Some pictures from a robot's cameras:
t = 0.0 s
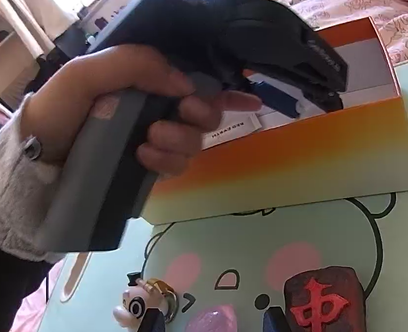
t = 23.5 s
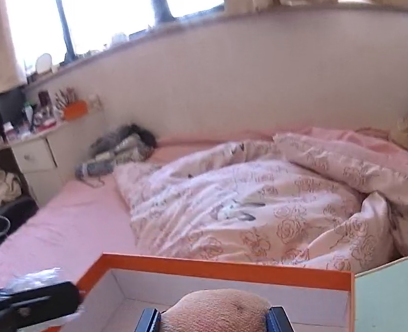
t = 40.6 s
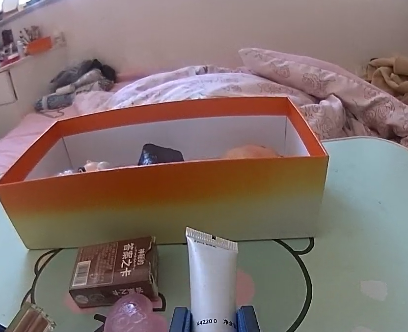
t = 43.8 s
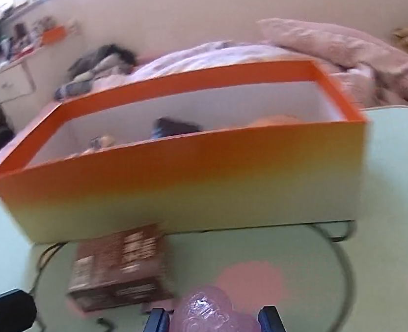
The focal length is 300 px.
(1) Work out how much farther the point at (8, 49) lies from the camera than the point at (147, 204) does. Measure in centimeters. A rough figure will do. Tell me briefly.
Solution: About 120 centimetres.
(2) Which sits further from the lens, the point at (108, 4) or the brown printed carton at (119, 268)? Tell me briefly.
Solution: The point at (108, 4), I'd say.
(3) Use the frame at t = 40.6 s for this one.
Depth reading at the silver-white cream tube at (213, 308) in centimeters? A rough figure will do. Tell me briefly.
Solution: Around 11 centimetres.
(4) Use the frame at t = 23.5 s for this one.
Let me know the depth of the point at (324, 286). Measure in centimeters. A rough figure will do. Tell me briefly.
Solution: I'd estimate 21 centimetres.
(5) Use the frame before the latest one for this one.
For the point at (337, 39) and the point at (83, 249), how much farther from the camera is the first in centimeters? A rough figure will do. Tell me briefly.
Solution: 89 centimetres, approximately.
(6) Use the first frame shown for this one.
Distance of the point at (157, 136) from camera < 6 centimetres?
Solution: No
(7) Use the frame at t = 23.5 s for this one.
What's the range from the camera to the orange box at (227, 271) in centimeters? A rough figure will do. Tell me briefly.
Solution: I'd estimate 24 centimetres.
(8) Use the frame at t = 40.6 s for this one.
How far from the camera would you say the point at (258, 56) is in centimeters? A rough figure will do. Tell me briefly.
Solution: I'd say 55 centimetres.
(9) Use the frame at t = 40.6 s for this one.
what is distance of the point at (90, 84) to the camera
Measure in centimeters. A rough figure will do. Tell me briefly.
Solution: The point at (90, 84) sits about 136 centimetres away.
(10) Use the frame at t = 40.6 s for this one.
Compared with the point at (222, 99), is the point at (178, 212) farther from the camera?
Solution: No
